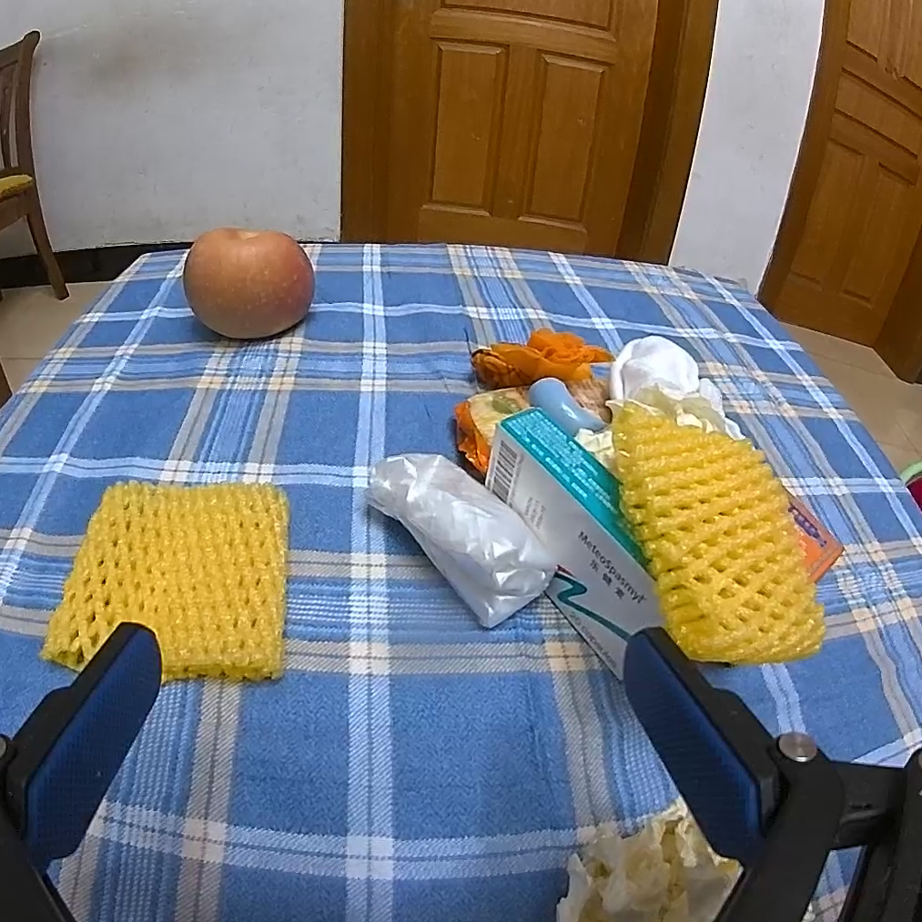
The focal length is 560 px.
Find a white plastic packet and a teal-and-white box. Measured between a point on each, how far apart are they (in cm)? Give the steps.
White plastic packet: at (474, 539), depth ≈ 17.7 cm
Teal-and-white box: at (545, 477), depth ≈ 17.7 cm
Gap in the image plane ≈ 3.1 cm
Depth gap = 17.7 − 17.7 = 0.0 cm
Straight-line distance = √(gap in the image plane² + depth gap²) = √(3.1² + 0.0²) = 3.1 cm
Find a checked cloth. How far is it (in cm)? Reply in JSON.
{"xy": [343, 846], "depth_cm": 13.0}
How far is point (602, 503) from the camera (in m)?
0.164
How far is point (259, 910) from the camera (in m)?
0.114
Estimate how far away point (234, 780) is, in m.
0.143
